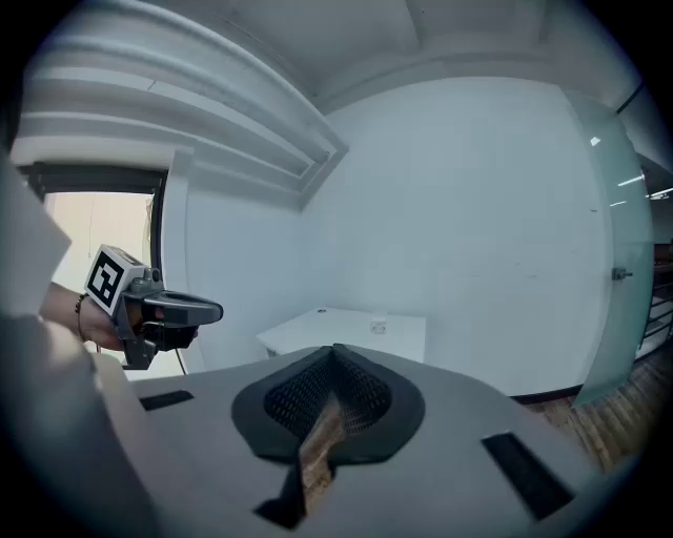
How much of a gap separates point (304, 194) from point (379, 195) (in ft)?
2.308

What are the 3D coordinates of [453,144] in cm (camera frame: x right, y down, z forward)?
(75.9, -79.1, 73.7)

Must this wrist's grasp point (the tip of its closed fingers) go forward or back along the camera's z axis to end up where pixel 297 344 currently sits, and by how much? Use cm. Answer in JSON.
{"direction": "forward", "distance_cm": 61.2}

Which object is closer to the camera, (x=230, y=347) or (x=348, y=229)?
(x=230, y=347)

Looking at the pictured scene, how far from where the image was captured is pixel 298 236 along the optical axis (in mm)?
1379

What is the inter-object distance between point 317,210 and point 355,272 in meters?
0.627

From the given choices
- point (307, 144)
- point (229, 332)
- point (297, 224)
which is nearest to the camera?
point (229, 332)

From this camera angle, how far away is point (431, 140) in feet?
2.636

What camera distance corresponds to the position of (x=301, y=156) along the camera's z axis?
1.228 m

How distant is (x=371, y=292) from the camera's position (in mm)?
1126

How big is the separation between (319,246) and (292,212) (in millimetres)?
387

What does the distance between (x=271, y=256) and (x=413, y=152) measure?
4.141 ft

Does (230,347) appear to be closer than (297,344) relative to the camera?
No

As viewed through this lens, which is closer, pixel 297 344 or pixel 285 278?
pixel 297 344

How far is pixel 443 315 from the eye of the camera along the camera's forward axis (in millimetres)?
881

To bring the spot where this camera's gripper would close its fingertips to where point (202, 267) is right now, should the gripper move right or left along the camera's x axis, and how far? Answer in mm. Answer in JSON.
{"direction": "left", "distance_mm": 767}

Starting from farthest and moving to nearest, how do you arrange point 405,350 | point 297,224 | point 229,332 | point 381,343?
point 297,224, point 229,332, point 381,343, point 405,350

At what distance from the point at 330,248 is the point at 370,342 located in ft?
2.604

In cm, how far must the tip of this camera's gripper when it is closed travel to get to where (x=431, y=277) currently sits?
100.8

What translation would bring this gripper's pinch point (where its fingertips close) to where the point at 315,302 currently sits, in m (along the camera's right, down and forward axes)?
(-0.177, 0.268, 1.287)

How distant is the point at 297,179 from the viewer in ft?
4.532

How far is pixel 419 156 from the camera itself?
0.866m

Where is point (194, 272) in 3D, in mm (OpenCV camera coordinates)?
(-802, 36, 719)

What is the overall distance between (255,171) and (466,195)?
4.788 ft

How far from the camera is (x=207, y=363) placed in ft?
2.347

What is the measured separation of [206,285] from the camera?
2.544 feet

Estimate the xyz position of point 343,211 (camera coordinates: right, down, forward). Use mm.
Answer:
(53, -423, 1193)
